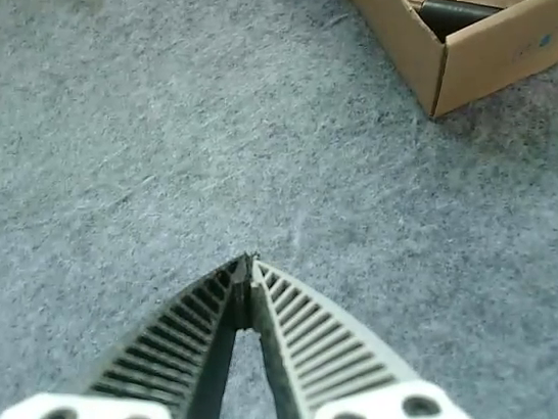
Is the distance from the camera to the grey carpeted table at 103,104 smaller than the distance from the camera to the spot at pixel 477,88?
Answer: nope
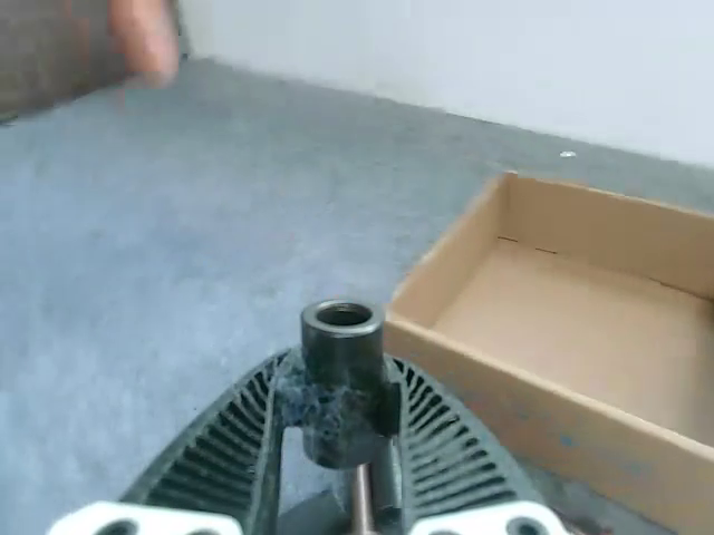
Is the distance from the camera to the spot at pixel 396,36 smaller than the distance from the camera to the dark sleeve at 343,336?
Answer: nope
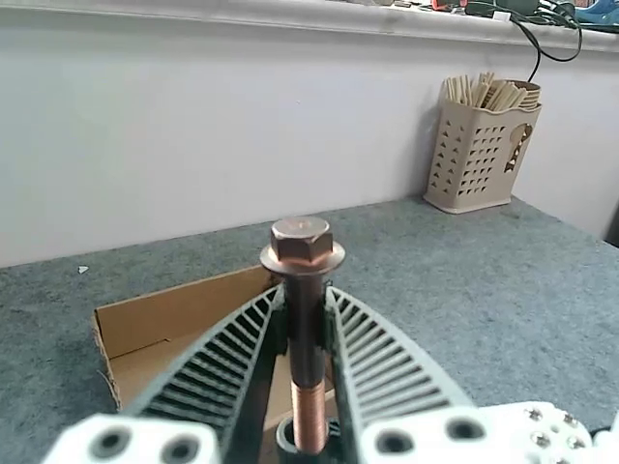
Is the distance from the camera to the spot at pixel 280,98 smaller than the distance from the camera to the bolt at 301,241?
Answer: nope
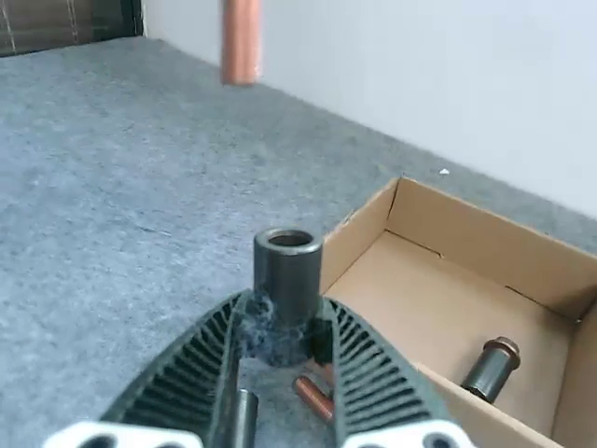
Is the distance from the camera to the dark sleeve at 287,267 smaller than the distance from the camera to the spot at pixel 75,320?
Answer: yep
